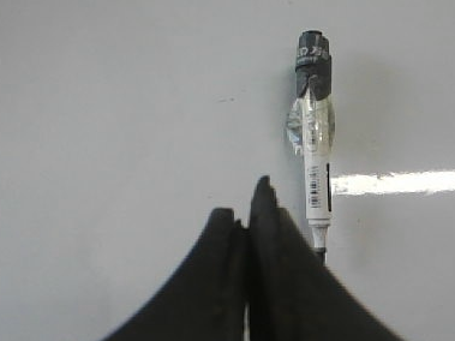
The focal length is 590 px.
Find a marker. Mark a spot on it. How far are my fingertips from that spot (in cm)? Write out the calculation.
Where the fingertips would meet: at (249, 285), depth ≈ 11.6 cm
Marker: at (311, 118), depth ≈ 34.6 cm
Ahead = object depth − fingertip depth = 34.6 − 11.6 = 23.0 cm
Right of the fingertips ≈ 3.5 cm
Down from the fingertips ≈ -3.3 cm
Straight-line distance = √(ahead² + right² + down²) = √(23.0² + 3.5² + (-3.3)²) = 23.5 cm
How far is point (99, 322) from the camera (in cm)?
35.1
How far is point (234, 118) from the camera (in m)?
0.372
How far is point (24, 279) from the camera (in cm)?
35.5
